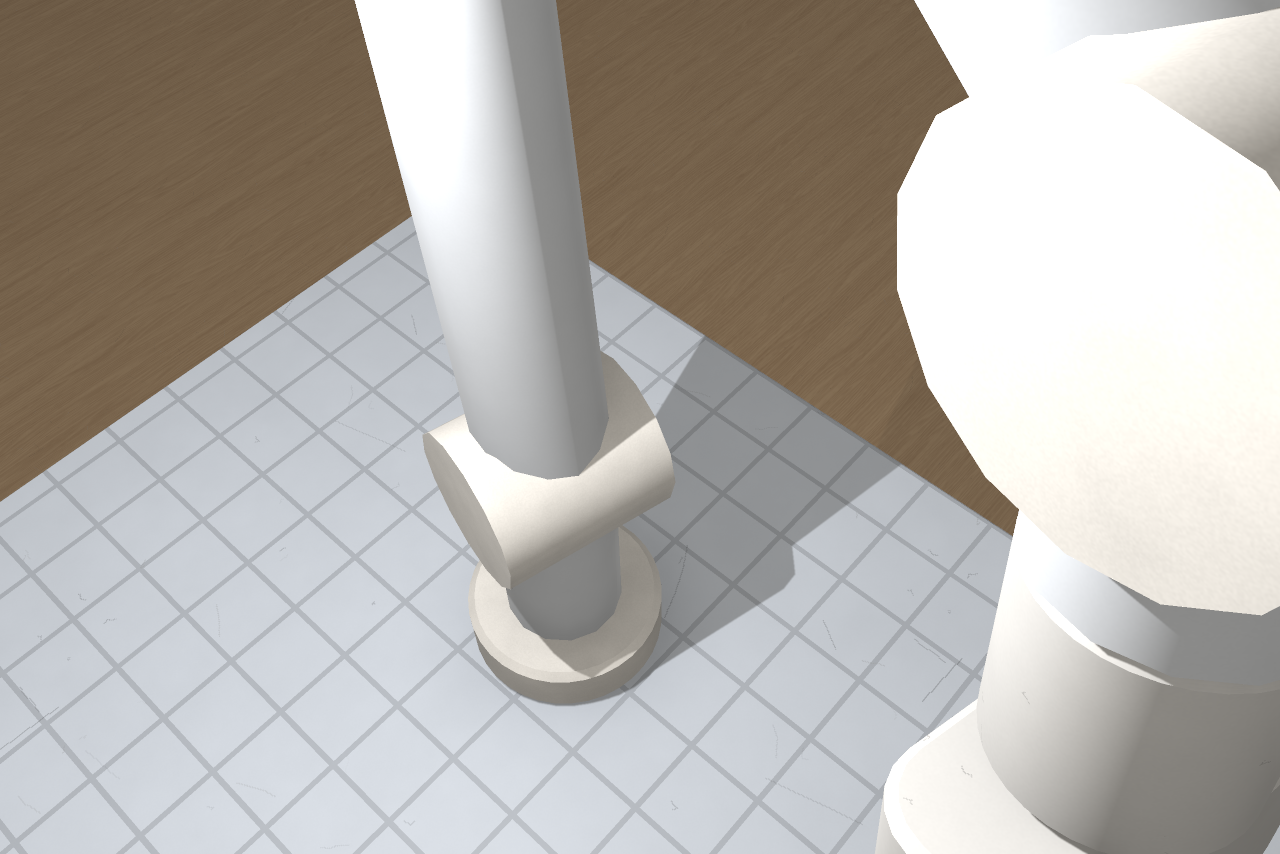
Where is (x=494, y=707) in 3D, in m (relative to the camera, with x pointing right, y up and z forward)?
(-0.079, -0.153, 0.640)

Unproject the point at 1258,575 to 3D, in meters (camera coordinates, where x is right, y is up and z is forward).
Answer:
(0.082, -0.020, 0.155)

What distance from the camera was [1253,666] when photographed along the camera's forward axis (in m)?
0.20

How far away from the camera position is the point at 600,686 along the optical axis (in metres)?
0.63

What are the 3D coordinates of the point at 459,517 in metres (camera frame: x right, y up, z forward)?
(-0.086, -0.043, 0.557)

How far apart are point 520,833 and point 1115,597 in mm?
461

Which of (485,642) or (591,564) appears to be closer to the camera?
(591,564)

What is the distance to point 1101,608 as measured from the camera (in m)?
0.20

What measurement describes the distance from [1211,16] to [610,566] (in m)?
0.47

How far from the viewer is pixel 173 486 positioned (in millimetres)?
729

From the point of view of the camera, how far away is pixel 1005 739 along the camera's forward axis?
0.25m

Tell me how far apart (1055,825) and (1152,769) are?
0.03m

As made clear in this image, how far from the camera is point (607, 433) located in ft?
1.70

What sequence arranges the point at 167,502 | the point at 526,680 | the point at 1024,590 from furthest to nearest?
the point at 167,502
the point at 526,680
the point at 1024,590

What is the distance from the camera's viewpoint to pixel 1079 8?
0.15m

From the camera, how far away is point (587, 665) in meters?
0.62

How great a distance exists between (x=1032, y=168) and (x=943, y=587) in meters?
0.55

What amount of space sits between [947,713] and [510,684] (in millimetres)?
237

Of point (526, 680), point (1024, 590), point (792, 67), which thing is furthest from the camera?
point (792, 67)

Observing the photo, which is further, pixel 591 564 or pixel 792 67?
pixel 792 67

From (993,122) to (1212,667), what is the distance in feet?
0.34

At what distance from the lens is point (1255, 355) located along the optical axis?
13.9cm
